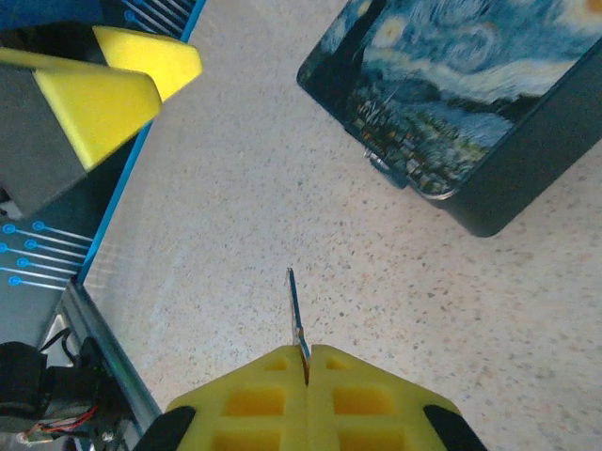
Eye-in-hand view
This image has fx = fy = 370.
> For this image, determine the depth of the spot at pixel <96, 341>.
556 mm.
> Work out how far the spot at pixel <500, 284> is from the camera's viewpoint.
213 mm.
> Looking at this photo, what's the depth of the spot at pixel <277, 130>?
410 mm.
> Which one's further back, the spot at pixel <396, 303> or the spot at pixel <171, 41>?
The spot at pixel <396, 303>.
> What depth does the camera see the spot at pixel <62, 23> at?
207 mm.
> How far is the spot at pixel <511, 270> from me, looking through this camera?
212 mm.
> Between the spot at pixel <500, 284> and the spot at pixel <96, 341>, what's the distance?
567 mm.
